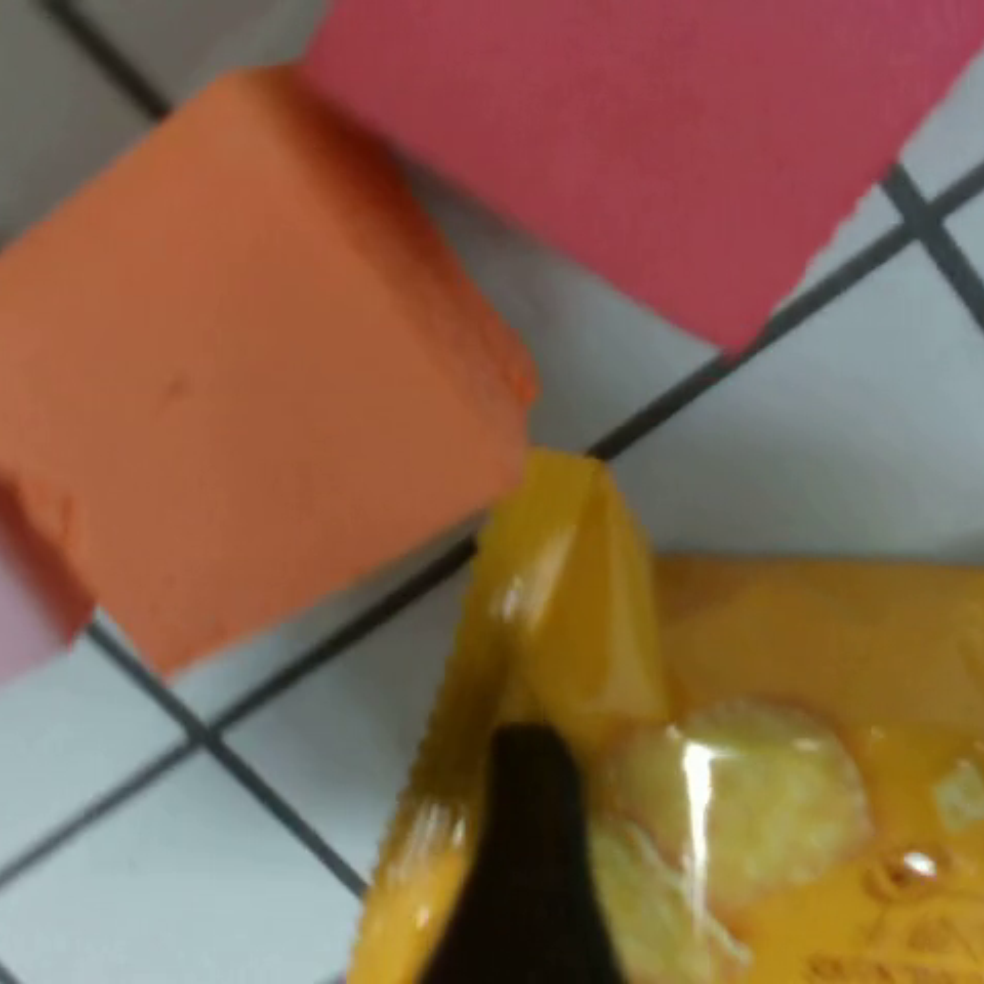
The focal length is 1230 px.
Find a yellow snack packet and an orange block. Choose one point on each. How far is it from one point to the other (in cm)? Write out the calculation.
Yellow snack packet: at (800, 736), depth ≈ 12.0 cm
Orange block: at (236, 378), depth ≈ 10.1 cm
Difference across the image ≈ 6.2 cm
Depth difference = 12.0 − 10.1 = 1.9 cm
Distance = √(difference across the image² + depth difference²) = √(6.2² + 1.9²) = 6.5 cm
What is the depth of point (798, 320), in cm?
13.2
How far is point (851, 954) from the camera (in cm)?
12.1
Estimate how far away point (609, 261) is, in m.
0.090
